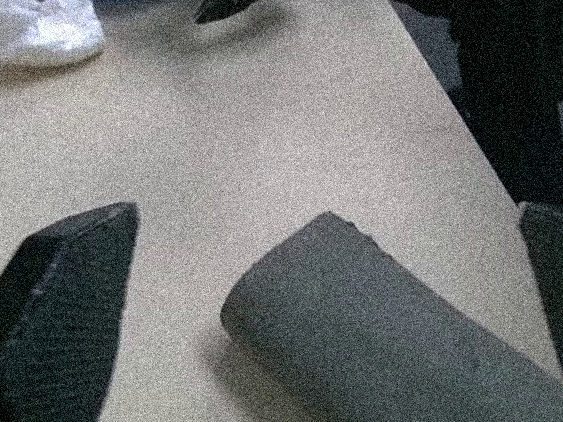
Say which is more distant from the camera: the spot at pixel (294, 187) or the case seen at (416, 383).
the spot at pixel (294, 187)

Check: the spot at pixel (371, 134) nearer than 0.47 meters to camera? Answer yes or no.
yes

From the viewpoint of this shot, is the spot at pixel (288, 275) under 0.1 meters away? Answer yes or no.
no

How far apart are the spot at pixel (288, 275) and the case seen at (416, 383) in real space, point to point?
0.051 meters

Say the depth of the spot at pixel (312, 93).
0.291 meters

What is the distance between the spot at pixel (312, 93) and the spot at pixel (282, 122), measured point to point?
0.026 meters

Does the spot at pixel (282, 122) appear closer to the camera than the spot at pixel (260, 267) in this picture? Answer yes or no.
no

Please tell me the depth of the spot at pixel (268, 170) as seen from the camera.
0.259 meters

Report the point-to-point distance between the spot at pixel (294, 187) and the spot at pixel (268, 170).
0.016 meters

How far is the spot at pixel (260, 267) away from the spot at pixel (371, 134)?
0.111 meters

